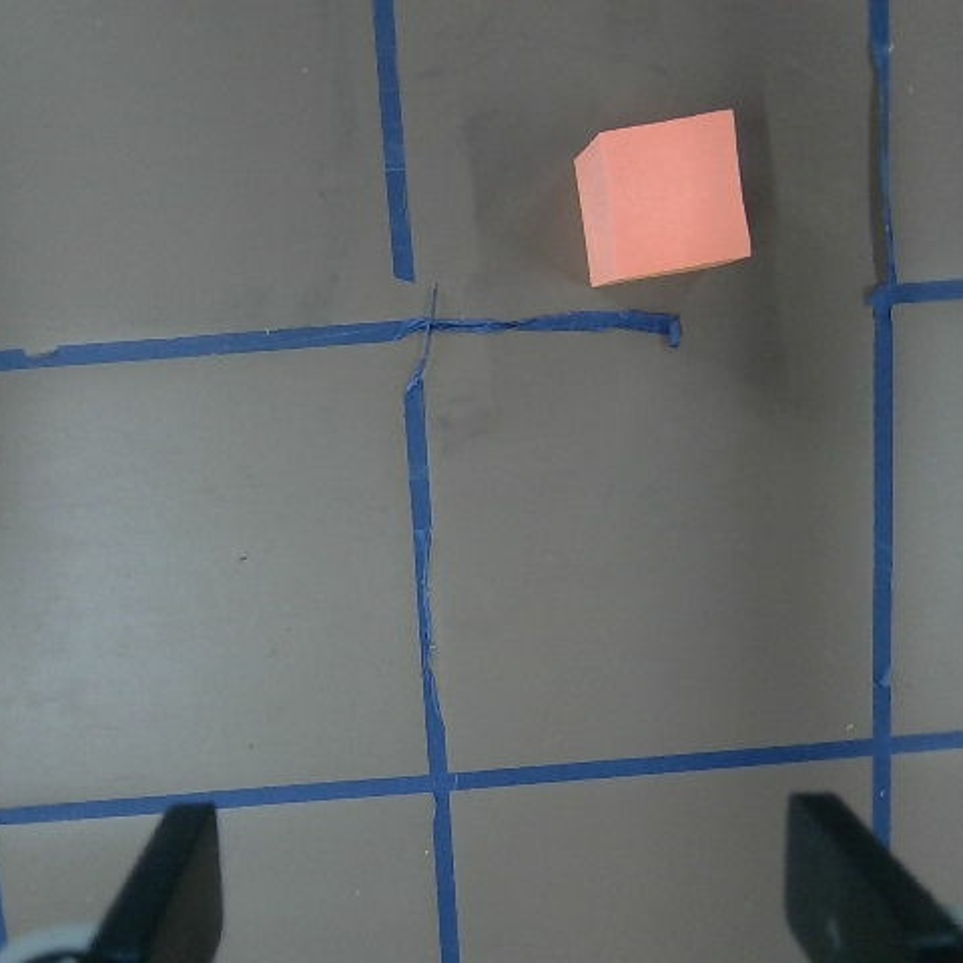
To bring the tool in line with the small matte orange foam cube, nudge it right.
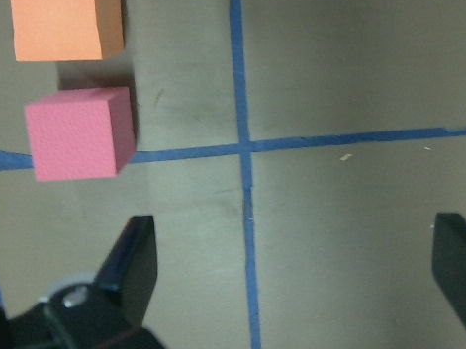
To bring the tool in line with the small matte orange foam cube, nudge it left.
